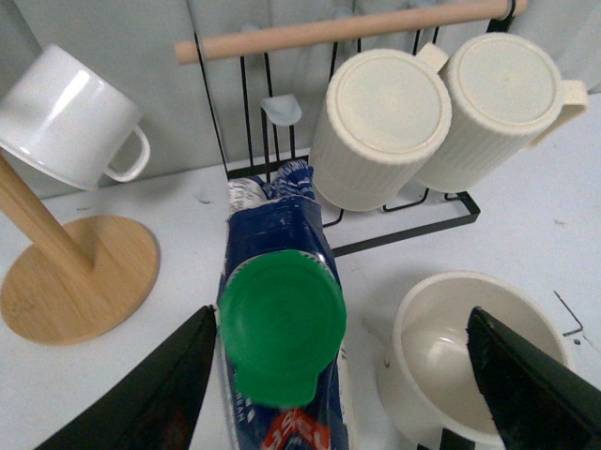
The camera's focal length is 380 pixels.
1. Give the straight-line distance between the green cap at [282, 337] and the tool tip. (in inches) A rough figure will do. Tell me briefly.
The distance from the fingertips to the green cap at [282, 337] is 1 inch.
